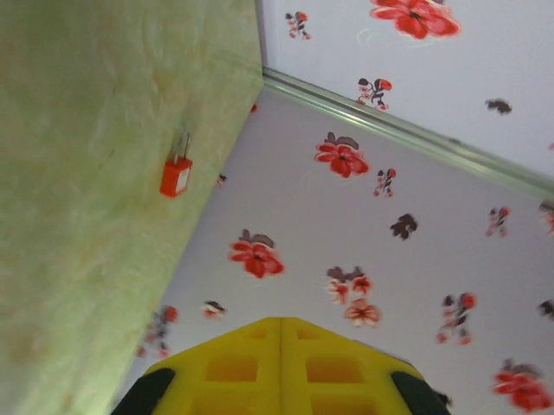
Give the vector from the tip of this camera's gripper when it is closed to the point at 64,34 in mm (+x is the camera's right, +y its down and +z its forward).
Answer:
(-136, -139, 118)

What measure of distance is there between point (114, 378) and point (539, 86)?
2.637ft

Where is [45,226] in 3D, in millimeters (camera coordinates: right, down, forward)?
(-184, 15, 267)

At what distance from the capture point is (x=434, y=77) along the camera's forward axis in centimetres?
54.4

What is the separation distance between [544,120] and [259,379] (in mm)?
661

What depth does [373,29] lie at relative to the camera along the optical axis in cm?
49.9

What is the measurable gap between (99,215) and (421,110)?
58.1 cm

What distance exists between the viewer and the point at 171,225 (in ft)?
1.770

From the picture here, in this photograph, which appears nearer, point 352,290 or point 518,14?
point 518,14

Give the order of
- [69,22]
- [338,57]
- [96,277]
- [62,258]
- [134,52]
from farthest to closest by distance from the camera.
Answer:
[338,57] → [96,277] → [62,258] → [134,52] → [69,22]

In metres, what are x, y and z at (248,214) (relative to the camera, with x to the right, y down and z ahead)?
(-0.059, 0.016, 0.715)

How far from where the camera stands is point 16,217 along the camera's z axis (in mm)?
236

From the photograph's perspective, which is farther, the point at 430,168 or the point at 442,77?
the point at 430,168

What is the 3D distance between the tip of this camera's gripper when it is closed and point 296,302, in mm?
618

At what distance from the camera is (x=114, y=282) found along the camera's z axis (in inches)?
16.80

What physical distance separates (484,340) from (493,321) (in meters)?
0.043

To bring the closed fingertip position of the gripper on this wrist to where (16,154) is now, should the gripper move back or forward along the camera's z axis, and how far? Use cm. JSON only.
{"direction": "forward", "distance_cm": 12.0}

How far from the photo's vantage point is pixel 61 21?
0.208 metres

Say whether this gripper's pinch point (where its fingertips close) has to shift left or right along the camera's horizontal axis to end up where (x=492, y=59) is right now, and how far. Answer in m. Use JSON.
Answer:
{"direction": "right", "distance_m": 0.295}

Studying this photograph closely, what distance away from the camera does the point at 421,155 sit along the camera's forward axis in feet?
2.380

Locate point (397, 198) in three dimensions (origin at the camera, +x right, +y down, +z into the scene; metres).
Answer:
(0.254, -0.019, 0.715)

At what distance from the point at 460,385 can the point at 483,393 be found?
4.7cm

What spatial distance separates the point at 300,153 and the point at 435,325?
1.469 feet

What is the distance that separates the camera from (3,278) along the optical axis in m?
0.248

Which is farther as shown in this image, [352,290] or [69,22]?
[352,290]

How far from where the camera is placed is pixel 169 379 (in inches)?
2.39

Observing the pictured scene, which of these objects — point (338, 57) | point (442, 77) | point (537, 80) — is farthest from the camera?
point (338, 57)
